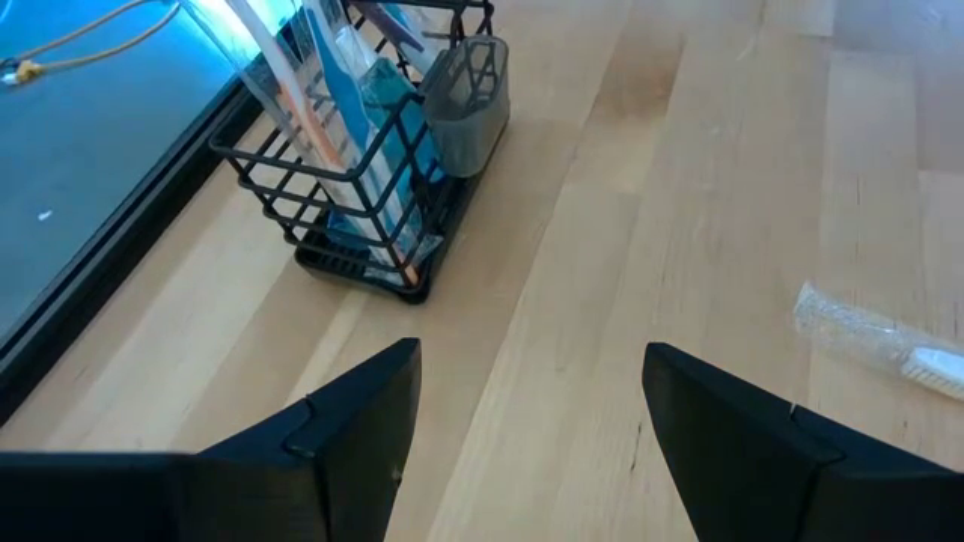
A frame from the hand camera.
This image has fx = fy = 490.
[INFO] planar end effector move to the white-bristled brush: right: 179 millimetres; down: 52 millimetres
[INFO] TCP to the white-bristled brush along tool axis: 84 millimetres
